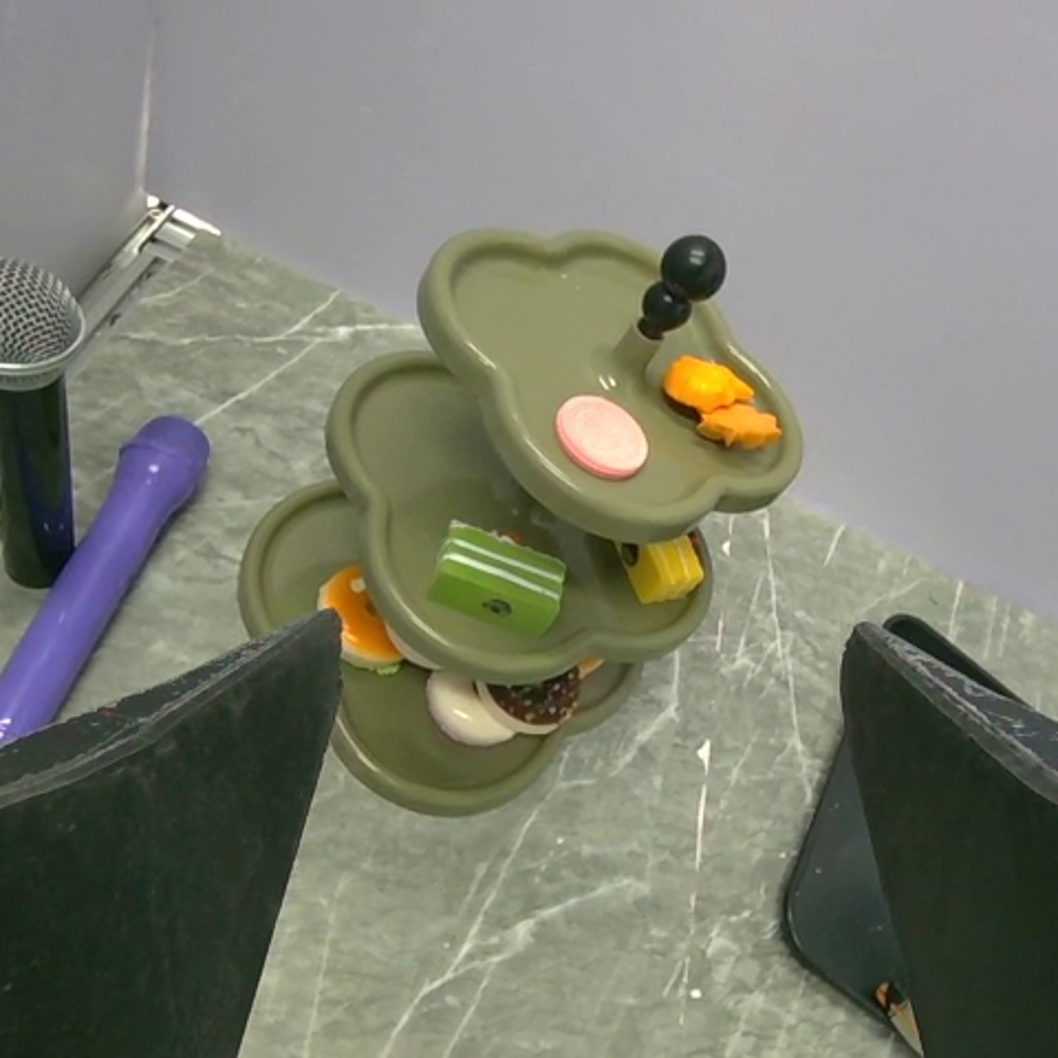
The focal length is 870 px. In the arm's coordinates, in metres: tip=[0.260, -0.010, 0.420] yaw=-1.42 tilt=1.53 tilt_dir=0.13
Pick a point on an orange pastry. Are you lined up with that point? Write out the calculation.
Orange pastry: at (697, 384)
Spot straight below the gripper: (257, 990)
Offset right in the picture ~ 0.107 m
Offset up in the picture ~ 0.238 m
Picture right, in the arm's axes = (cos(yaw), sin(yaw)) = (cos(-1.42), sin(-1.42)) = (0.150, -0.989)
Picture up, in the arm's axes = (-sin(yaw), cos(yaw)) = (0.989, 0.150)
Move = offset right * picture right + offset up * picture up = 0.107 * (0.150, -0.989) + 0.238 * (0.989, 0.150) = (0.251, -0.070) m
Target = tip + move = (0.260, -0.010) + (0.251, -0.070) = (0.511, -0.080) m
Distance to move = sqrt(0.251**2 + (-0.070)**2) = 0.261 m
Lined up (within 0.02 m)? 0.261 >= 0.02, so no
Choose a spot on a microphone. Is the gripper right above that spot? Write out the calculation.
Microphone: at (5, 314)
Spot straight below the gripper: (257, 990)
Offset right in the picture ~ -0.178 m
Offset up in the picture ~ 0.197 m
Picture right, in the arm's axes = (cos(yaw), sin(yaw)) = (cos(-1.42), sin(-1.42)) = (0.150, -0.989)
Picture up, in the arm's axes = (-sin(yaw), cos(yaw)) = (0.989, 0.150)
Move = offset right * picture right + offset up * picture up = -0.178 * (0.150, -0.989) + 0.197 * (0.989, 0.150) = (0.168, 0.206) m
Target = tip + move = (0.260, -0.010) + (0.168, 0.206) = (0.428, 0.196) m
Distance to move = sqrt(0.168**2 + 0.206**2) = 0.266 m
Lined up (within 0.02 m)? 0.266 >= 0.02, so no
